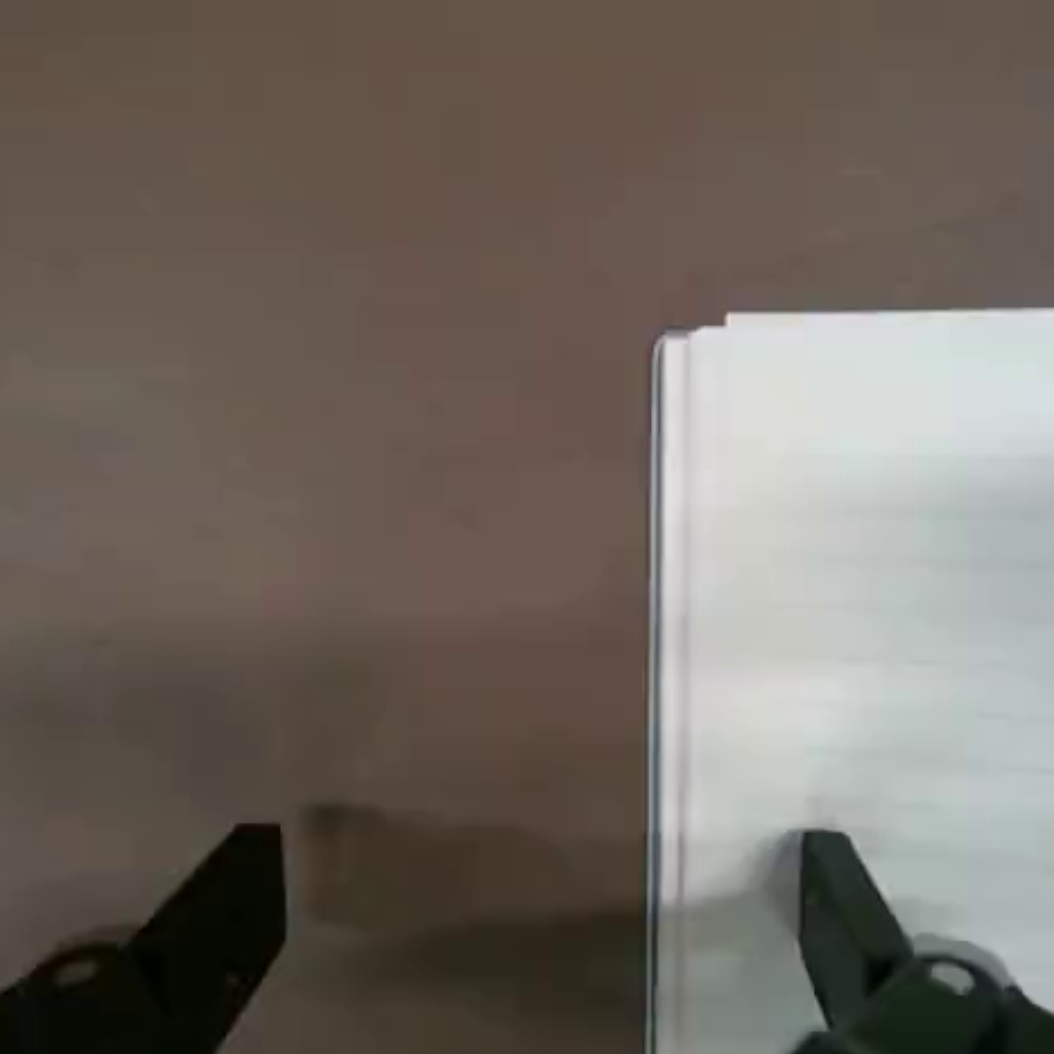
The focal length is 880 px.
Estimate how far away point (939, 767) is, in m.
0.14
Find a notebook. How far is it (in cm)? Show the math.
Pixel: (982, 559)
Edge pixels: (981, 313), (981, 944)
Size in pixels = 944 - 313 = 631 px
Physical size ≈ 10.1 cm
Depth = focal length · physical size / size in pixels = 880 · 10.1 / 631 = 14.1 cm
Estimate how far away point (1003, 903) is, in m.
0.14
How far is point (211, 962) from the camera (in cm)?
11.5
